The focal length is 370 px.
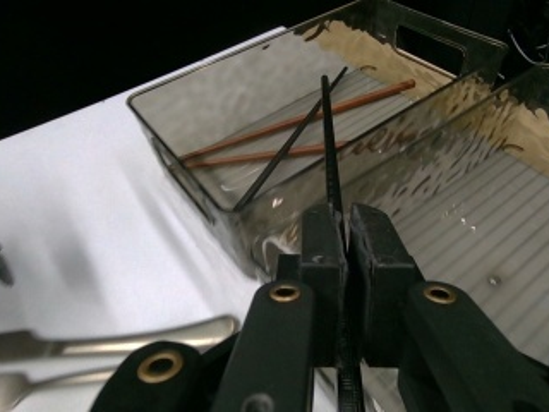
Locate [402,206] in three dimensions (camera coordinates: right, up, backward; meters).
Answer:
(0.093, -0.001, -0.264)

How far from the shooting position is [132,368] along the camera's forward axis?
0.190ft

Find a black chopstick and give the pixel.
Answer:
(330, 146)

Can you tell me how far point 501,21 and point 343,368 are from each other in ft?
4.463

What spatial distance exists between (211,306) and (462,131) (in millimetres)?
206

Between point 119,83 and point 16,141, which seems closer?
point 16,141

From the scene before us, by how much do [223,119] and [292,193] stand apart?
16.5 cm

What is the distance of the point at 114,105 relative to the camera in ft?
1.398

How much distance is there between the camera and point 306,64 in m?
0.367

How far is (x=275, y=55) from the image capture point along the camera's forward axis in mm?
343

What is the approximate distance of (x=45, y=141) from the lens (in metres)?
0.395

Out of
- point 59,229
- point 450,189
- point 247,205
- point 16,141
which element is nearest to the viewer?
point 247,205

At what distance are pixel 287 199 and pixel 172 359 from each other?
0.515ft

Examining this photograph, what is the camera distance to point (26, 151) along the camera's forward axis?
0.388 m

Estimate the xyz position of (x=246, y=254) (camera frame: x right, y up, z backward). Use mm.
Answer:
(-17, -30, -230)

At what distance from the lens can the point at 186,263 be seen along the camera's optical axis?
275 millimetres

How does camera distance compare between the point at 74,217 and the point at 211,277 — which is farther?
the point at 74,217

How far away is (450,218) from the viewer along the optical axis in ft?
0.875
